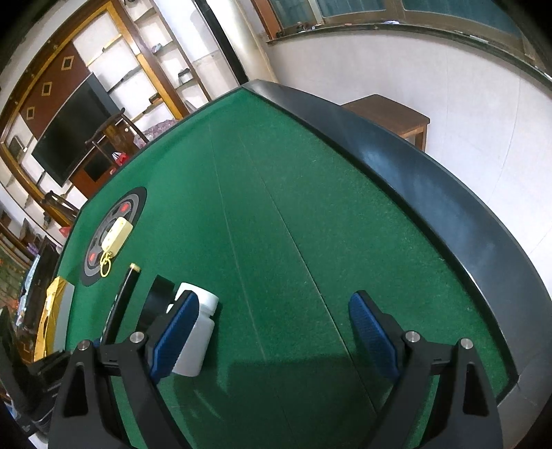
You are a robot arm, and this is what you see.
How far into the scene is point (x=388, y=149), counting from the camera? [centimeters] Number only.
16.9
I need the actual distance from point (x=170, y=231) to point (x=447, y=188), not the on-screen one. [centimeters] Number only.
28.5
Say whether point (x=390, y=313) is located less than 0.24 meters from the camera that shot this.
yes
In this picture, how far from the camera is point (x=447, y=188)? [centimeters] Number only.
12.4
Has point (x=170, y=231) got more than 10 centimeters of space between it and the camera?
yes
